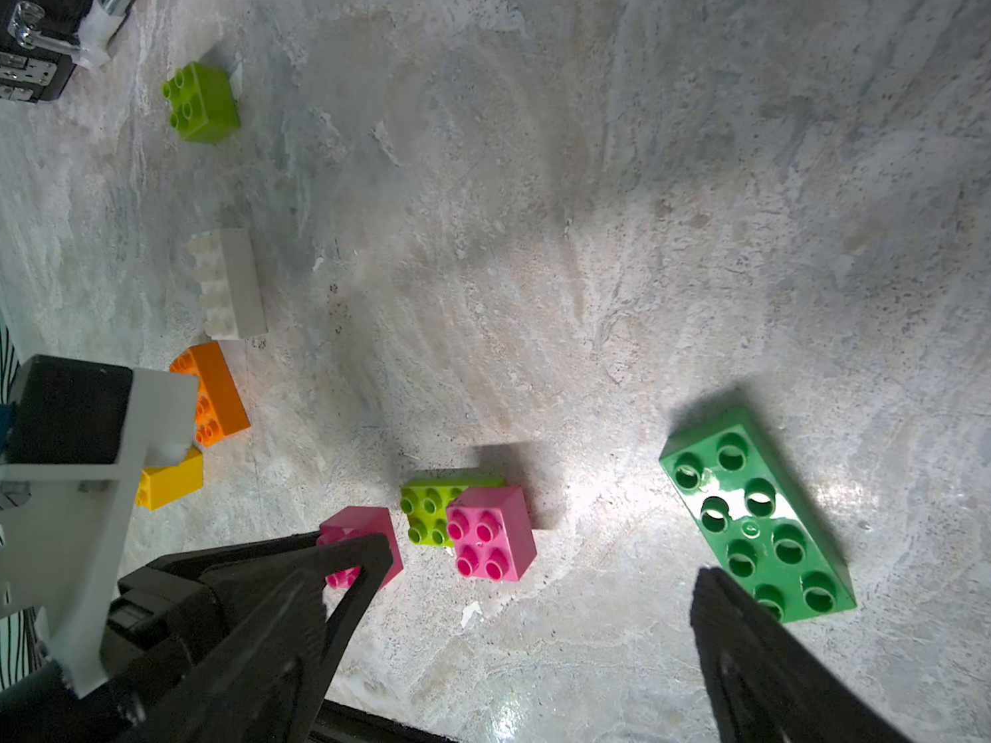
1. If you scanned the image starting at its left edge, which would you reach last, the dark green oblong brick located at [756, 520] or the white brick located at [226, 284]?
The dark green oblong brick.
2. If the white brick located at [226, 284] were nudged slightly rightward in the image, would it get farther sideways from the dark green oblong brick located at [756, 520]?
No.
3. If the two objects were actually the same size, which would look bigger in the image, the yellow brick located at [169, 481] or the dark green oblong brick located at [756, 520]?
The dark green oblong brick.
